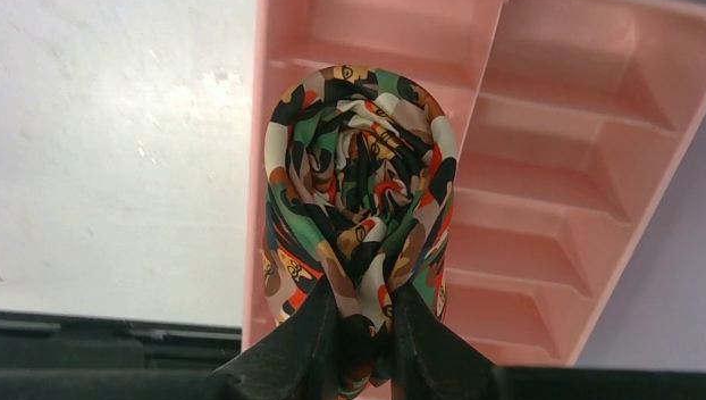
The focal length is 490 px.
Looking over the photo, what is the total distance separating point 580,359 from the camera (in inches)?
16.72

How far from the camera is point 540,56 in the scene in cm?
31.8

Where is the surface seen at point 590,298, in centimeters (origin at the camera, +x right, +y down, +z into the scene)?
(16.1, 6.6, 32.2)

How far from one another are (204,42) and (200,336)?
0.891 feet

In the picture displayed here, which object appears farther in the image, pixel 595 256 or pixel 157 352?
pixel 157 352

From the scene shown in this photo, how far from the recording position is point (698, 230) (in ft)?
0.974

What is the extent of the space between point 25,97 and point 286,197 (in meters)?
0.317

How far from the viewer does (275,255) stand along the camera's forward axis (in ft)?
0.489

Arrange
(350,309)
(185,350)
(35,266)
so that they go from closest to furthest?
(350,309) < (35,266) < (185,350)

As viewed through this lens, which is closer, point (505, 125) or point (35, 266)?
point (505, 125)

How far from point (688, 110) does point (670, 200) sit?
0.094 meters

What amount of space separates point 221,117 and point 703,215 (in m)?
0.325

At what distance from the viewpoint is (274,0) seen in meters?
0.246

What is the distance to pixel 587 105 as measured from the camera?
285 mm

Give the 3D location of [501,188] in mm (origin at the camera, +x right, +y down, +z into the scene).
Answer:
(100, -8, 330)

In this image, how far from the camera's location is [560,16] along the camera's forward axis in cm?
30.7

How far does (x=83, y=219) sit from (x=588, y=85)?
395 millimetres

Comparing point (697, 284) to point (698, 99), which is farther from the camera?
point (697, 284)

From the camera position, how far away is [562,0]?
0.991 feet

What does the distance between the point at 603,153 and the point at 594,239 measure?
0.191 ft

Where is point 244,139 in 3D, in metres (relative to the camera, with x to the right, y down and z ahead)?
(-0.079, -0.044, 0.367)

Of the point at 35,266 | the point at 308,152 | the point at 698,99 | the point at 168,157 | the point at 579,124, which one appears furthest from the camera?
the point at 35,266

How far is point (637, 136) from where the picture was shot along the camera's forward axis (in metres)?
0.294
